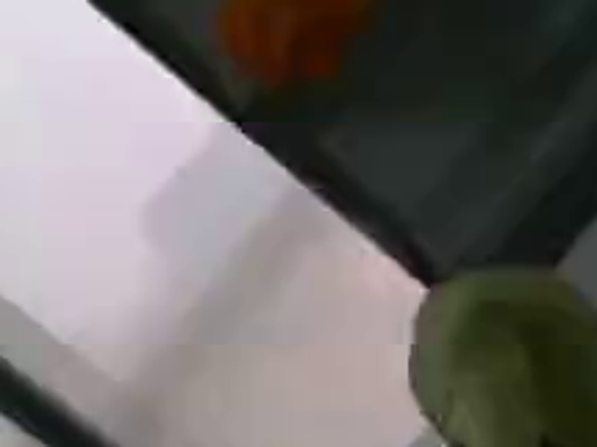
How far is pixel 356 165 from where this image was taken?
4.955 feet

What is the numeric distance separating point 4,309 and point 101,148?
35.8cm

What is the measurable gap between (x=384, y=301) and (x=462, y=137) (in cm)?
38.1

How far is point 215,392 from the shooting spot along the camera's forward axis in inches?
70.39

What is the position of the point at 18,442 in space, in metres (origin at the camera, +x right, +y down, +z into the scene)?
(-0.521, 0.418, 1.833)

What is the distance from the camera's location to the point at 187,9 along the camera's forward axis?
152.9 cm

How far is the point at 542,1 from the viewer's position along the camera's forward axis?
4.869 ft

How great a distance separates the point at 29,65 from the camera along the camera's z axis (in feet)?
5.565

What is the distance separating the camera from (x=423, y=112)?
1501 mm

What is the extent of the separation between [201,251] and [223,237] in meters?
0.049

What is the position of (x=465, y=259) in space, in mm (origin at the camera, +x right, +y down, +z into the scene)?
(215, 46, 1154)

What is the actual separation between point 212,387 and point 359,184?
53.1 centimetres

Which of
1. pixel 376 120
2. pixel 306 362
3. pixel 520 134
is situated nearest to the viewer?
pixel 520 134

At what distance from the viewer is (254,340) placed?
5.762 feet

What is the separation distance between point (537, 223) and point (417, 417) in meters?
0.494

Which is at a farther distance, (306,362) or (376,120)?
(306,362)

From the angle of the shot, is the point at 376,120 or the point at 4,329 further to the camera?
the point at 4,329

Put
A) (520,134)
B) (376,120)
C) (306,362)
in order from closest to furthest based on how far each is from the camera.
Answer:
(520,134)
(376,120)
(306,362)

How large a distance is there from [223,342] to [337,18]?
825mm

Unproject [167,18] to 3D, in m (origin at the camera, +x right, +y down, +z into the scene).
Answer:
(-0.201, -0.329, 1.530)

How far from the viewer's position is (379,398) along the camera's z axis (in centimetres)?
175.7

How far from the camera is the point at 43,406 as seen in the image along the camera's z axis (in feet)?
5.923
